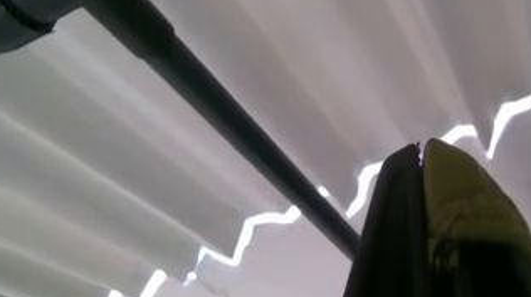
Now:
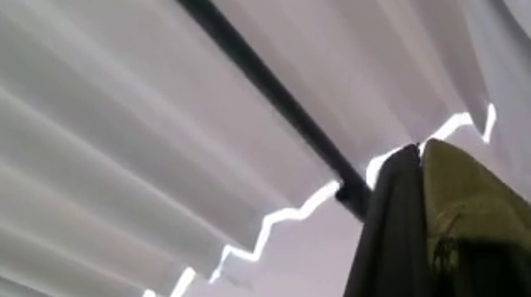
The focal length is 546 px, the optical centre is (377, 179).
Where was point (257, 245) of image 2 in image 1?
[237, 248]
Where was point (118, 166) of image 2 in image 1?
[87, 166]
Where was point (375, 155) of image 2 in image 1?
[370, 162]
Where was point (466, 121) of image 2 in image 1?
[469, 133]
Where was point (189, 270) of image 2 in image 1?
[159, 273]
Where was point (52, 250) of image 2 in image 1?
[10, 248]
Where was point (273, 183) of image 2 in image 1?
[258, 187]
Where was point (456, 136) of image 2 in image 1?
[457, 143]
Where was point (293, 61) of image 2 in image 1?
[291, 63]
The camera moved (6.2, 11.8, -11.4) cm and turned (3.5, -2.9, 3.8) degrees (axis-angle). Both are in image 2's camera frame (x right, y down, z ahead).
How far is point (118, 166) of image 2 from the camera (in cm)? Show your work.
Same point in image 1: (87, 166)
Lens distortion: small
Without the rotation = (87, 166) rotated by (-3.5, 2.9, -3.8) degrees = (122, 217)
Parallax in y = 217 - 166 = 51 px
Pixels from centre = 217 - 179 = 38 px
Depth = (focal length × move down - pixels from centre × move ahead) / parallax = (546 × 11.8 - 38 × (-11.4)) / 51 = (6442.8 - (-433.2)) / 51 = 6876 / 51 = 134.8 cm
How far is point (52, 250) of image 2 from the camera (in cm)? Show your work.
Same point in image 1: (10, 248)
Lens distortion: too large to triangulate
Depth by eye ≈ 148.5 cm
